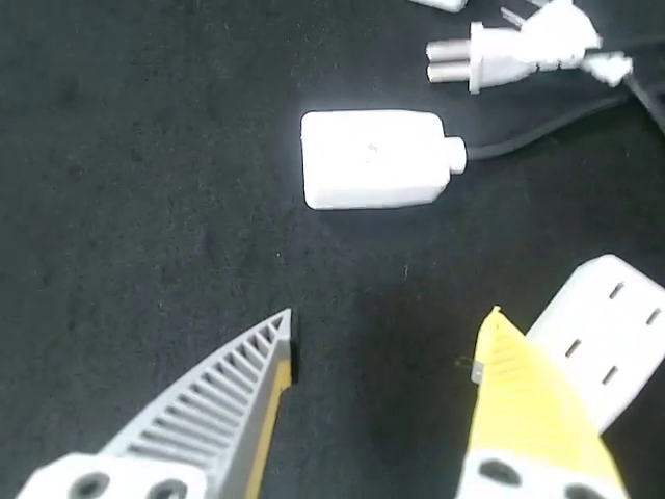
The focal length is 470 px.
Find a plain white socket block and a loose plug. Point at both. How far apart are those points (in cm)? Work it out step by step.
Plain white socket block: at (373, 159), depth ≈ 15.7 cm
Loose plug: at (509, 53), depth ≈ 17.0 cm
Difference across the image ≈ 6.4 cm
Depth difference = 17.0 - 15.7 = 1.3 cm
Straight-line distance = sqrt(difference across the image^2 + depth difference^2) = sqrt(6.4^2 + 1.3^2) = 6.5 cm
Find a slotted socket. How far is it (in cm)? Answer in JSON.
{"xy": [614, 321], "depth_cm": 13.7}
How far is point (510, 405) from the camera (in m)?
0.089
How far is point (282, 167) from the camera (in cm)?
18.3
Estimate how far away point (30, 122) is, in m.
0.202
